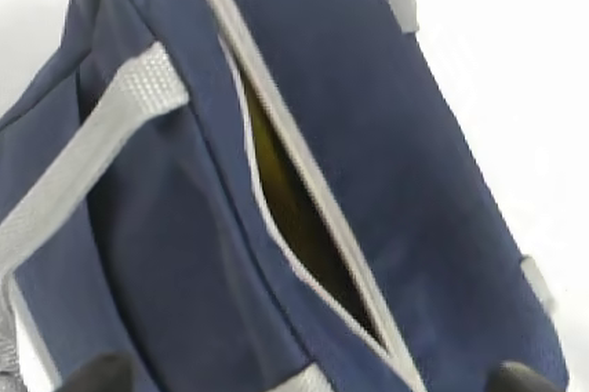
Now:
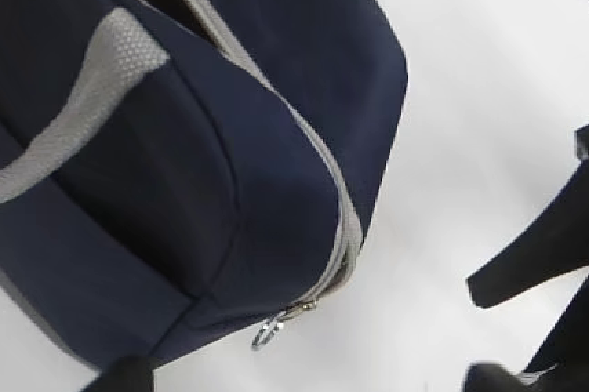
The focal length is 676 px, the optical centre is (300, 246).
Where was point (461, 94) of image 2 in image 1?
[559, 274]
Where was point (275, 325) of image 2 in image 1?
out of view
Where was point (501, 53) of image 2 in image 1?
out of view
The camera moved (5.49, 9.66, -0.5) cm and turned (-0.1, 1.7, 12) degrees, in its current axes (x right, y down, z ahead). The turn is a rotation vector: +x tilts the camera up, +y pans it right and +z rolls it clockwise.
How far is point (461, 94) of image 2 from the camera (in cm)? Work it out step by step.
Match in image 1: (559, 274)
Lens distortion: small
Corrected for the turn = (559, 274) rotated by (0.1, -1.7, -12) degrees = (536, 221)
Disparity in y = 221 - 94 = 127 px
Pixels from centre = 221 - 246 = -25 px
Depth = (focal length · move down - pixels from centre · move ahead) / disparity = (676 · 9.66 - (-25) · (-0.5)) / 127 = (6530.16 - 12.5) / 127 = 6517.66 / 127 = 51.3 cm
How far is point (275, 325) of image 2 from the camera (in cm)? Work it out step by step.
Match in image 1: out of view, so can't triangulate
Depth ≈ 38.4 cm
